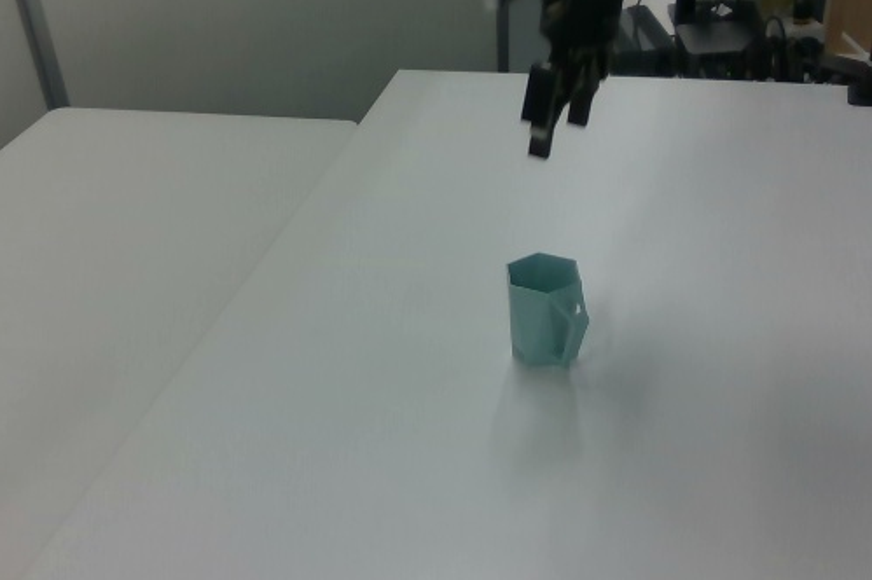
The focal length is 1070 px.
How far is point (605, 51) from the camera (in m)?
1.094
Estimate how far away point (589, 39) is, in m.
1.005
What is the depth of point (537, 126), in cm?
105.1
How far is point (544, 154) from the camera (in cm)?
107.0
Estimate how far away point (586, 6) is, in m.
0.986
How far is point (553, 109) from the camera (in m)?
1.039
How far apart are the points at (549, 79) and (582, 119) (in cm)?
14.0
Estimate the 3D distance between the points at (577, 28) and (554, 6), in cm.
3.0
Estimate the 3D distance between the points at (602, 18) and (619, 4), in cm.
2.3
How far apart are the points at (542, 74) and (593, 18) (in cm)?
6.7
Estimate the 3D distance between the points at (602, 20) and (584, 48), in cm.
4.7
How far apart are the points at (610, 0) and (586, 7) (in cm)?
2.4
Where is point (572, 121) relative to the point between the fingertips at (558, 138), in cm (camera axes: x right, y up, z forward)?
2.1, 2.5, 3.0
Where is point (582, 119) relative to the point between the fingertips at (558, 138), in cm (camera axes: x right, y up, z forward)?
3.0, 2.5, 2.2
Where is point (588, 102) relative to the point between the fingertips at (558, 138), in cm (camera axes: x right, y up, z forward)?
3.3, 4.0, 0.9
